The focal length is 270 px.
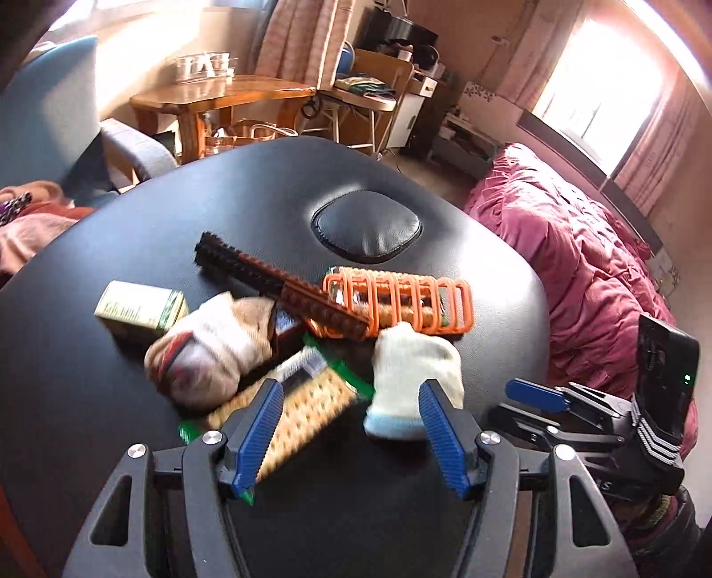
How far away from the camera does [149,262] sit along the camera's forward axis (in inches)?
8.00

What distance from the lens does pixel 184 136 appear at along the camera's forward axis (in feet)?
1.737

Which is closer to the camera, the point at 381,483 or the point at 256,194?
the point at 381,483

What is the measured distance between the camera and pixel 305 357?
0.568 feet

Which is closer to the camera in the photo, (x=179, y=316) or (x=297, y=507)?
(x=297, y=507)

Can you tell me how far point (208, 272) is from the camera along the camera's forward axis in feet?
0.709

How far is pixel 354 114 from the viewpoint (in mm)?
1440

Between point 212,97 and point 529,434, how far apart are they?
86.7 cm

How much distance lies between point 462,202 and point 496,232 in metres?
1.378

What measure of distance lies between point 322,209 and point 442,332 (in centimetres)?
20.0

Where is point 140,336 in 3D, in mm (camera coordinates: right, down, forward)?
(-149, 19, 152)

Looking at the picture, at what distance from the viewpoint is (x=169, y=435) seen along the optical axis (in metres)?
0.134

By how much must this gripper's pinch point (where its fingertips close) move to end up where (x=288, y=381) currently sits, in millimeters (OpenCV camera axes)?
(-38, 9, 30)

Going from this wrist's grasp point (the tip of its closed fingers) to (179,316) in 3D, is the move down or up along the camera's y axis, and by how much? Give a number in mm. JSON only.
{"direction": "up", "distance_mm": 30}

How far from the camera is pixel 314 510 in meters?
0.134

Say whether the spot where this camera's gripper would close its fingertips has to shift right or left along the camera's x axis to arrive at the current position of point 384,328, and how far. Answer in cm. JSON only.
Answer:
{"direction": "right", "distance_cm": 2.7}

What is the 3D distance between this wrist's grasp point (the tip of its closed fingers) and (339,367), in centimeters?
4.6

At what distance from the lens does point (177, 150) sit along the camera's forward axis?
79.3cm

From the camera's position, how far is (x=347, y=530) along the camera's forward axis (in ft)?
0.425

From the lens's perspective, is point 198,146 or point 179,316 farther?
point 198,146

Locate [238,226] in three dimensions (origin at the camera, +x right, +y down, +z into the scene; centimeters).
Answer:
(-11.6, -8.8, 26.0)

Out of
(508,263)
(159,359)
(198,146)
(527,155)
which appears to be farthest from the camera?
(527,155)

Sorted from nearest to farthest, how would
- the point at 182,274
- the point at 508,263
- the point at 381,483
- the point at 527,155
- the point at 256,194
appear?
the point at 381,483 → the point at 182,274 → the point at 256,194 → the point at 508,263 → the point at 527,155

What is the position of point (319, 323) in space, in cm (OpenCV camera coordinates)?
(-2.0, 0.8, 17.9)

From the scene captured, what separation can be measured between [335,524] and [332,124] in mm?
1785

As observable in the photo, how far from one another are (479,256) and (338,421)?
0.977ft

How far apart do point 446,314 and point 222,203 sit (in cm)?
26.7
